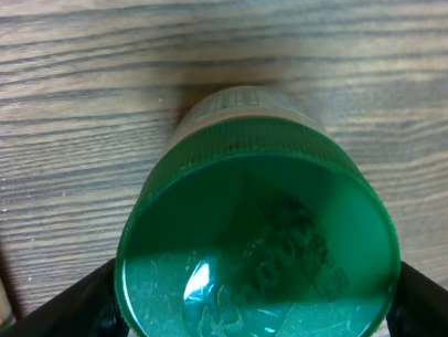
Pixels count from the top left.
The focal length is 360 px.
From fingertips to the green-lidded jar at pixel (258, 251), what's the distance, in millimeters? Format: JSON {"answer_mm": 20}
